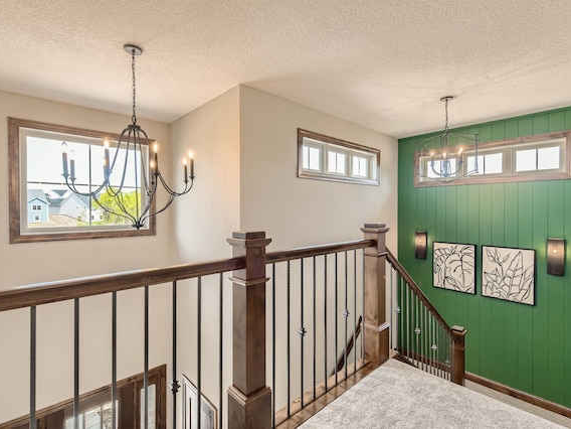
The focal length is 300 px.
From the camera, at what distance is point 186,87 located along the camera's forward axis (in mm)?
2988

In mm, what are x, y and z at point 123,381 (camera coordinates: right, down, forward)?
(-2034, 2083, 3768)

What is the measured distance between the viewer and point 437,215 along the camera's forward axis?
4739 millimetres

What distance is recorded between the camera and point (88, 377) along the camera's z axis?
3.51 meters

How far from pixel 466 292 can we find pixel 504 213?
1232 millimetres

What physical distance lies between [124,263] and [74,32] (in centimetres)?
262

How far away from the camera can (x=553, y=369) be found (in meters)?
3.73

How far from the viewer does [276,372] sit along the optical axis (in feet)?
10.6

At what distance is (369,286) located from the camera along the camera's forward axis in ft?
7.86

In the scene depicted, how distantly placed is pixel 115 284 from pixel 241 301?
1.99 ft

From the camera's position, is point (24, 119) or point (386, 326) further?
point (24, 119)

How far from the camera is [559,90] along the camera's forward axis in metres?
3.11

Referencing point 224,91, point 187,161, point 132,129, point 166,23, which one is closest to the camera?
point 166,23

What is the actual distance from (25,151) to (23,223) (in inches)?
29.6

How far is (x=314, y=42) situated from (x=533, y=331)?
441cm

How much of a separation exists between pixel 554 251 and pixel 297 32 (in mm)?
3962

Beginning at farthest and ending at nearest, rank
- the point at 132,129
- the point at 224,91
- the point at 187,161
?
the point at 187,161 > the point at 224,91 > the point at 132,129

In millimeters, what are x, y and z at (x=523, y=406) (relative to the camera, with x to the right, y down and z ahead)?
(3016, 2429, 3817)

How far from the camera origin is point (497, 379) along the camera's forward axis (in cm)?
415

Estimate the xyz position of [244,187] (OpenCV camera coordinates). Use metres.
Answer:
(-0.41, -0.27, 3.00)

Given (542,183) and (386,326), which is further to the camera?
(542,183)

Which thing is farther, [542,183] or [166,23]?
[542,183]

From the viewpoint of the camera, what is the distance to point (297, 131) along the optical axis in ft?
11.5
